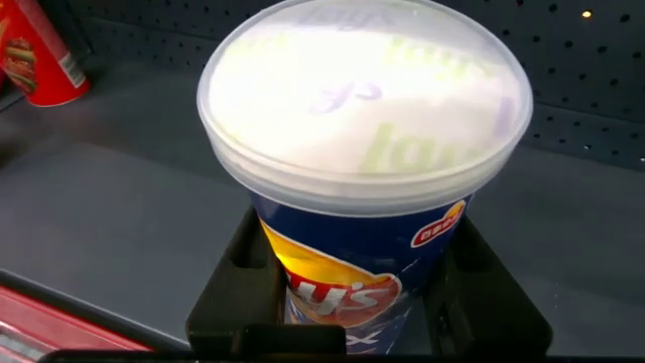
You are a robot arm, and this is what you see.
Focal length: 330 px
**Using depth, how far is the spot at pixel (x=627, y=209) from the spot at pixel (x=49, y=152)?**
22.2 inches.

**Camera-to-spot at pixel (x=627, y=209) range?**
12.3 inches.

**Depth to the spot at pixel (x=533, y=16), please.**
10.9 inches.

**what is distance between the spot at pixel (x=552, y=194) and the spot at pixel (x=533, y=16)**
6.4 inches.

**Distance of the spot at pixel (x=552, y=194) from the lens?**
12.6 inches.

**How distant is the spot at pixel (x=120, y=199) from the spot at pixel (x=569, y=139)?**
17.4 inches.

